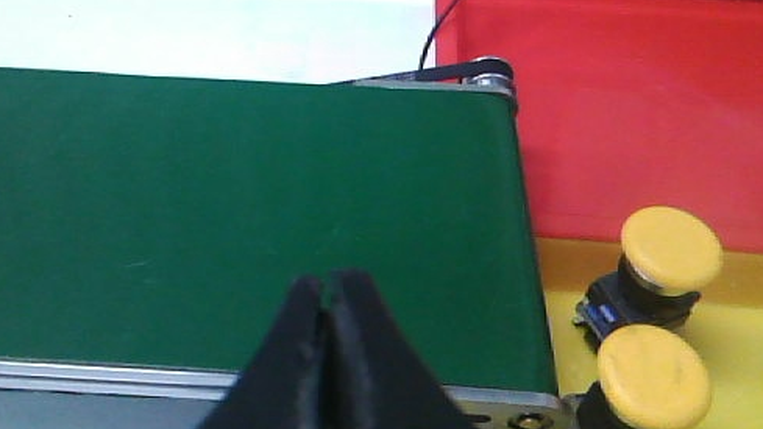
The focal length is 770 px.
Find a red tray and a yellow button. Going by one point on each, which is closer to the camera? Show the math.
Red tray: pixel (668, 56), depth ≈ 48.8 cm
Yellow button: pixel (651, 375), depth ≈ 26.4 cm
Comparison: 26.4 < 48.8
Closer to the camera: yellow button
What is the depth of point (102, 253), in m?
0.303
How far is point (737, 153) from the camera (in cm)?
43.2
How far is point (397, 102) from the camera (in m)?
0.363
